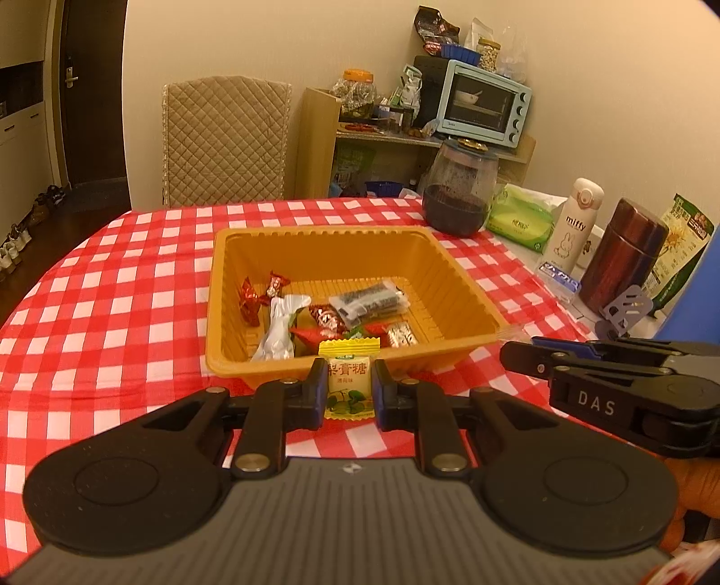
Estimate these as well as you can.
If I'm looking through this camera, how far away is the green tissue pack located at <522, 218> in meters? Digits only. 0.604
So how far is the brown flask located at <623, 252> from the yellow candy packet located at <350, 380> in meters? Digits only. 0.521
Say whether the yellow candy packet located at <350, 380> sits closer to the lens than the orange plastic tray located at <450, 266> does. Yes.
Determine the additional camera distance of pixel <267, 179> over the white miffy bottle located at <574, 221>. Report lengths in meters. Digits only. 0.612
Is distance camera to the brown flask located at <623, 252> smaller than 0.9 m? Yes.
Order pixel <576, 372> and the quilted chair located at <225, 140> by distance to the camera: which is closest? pixel <576, 372>
